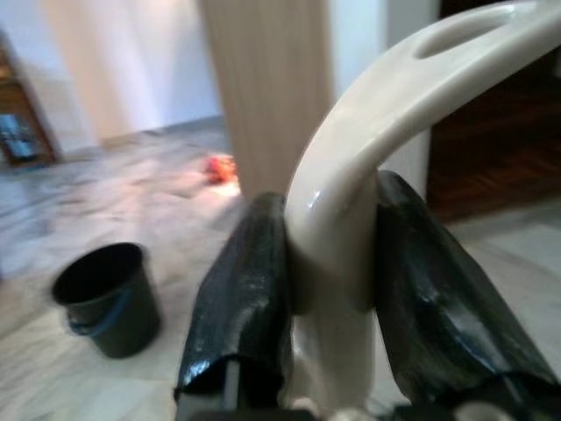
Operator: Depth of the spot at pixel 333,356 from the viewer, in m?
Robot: Depth: 0.087 m.
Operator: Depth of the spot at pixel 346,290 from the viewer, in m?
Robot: I'd estimate 0.074 m.
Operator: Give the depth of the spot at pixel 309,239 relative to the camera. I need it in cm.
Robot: Around 6.8 cm.
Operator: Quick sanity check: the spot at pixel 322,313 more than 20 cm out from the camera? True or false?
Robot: False
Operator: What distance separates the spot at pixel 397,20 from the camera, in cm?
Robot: That's 91.9 cm.
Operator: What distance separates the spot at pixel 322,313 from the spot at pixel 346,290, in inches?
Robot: About 0.3 in, straight-line.
